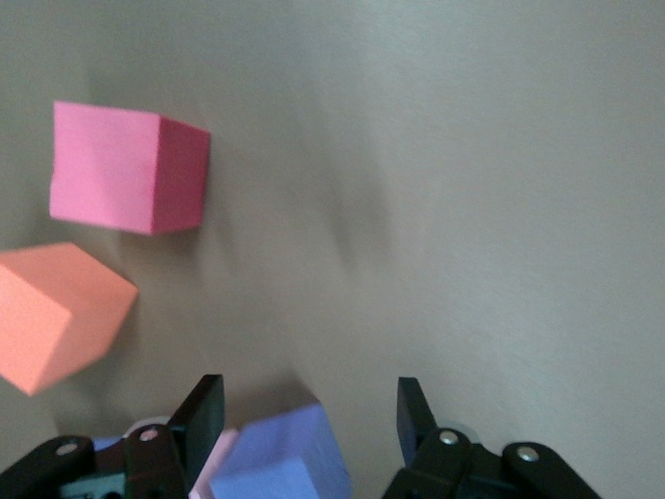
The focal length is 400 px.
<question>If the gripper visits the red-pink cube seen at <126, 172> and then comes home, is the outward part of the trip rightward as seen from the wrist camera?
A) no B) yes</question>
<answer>A)</answer>
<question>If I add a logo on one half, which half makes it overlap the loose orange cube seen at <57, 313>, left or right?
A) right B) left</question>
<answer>B)</answer>
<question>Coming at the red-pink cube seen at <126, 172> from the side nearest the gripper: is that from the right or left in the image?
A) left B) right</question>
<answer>B)</answer>
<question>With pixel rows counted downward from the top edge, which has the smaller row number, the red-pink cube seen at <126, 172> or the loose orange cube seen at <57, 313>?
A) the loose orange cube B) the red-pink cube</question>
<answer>B)</answer>
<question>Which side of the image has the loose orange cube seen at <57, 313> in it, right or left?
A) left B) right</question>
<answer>A)</answer>
